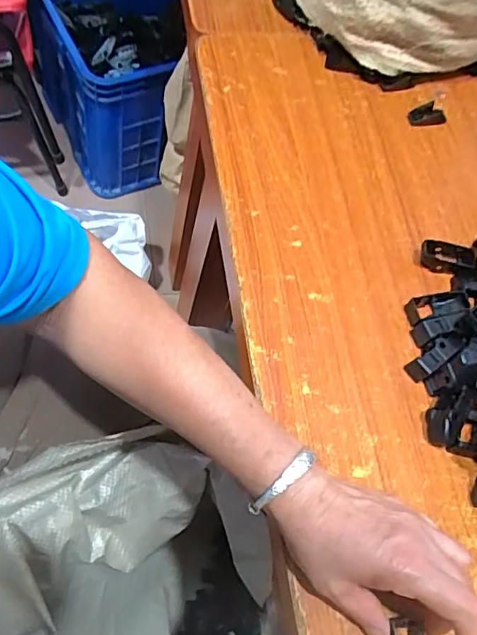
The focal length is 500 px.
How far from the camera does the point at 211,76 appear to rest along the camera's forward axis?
56.8cm

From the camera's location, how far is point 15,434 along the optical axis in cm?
43.4

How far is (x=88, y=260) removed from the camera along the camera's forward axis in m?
0.330

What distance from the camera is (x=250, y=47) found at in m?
0.609

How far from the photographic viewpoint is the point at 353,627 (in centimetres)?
34.4

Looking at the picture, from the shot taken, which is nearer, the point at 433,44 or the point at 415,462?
the point at 415,462

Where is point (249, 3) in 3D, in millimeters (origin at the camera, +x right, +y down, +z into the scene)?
(5, -354, 641)

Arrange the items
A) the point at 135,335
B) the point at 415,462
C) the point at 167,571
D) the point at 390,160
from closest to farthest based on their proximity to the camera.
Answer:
1. the point at 135,335
2. the point at 415,462
3. the point at 390,160
4. the point at 167,571

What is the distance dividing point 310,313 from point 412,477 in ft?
0.522

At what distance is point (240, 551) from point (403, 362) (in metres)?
0.235

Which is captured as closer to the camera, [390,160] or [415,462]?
[415,462]

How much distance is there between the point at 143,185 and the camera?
122.0cm

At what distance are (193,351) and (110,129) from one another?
2.838ft

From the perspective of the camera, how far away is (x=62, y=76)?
112.6 centimetres

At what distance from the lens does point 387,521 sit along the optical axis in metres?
0.326

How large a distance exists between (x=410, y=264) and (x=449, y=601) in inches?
11.88

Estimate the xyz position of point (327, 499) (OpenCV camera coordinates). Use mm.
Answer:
(57, 122, 331)

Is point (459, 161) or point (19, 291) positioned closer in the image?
point (19, 291)

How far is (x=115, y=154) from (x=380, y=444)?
0.940 m

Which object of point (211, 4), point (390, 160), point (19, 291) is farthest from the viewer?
point (211, 4)

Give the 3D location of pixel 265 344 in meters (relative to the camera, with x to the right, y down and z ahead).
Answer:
(0.021, 0.026, 0.439)

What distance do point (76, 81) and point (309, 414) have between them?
2.918 ft

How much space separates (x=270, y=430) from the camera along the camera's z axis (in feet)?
1.140
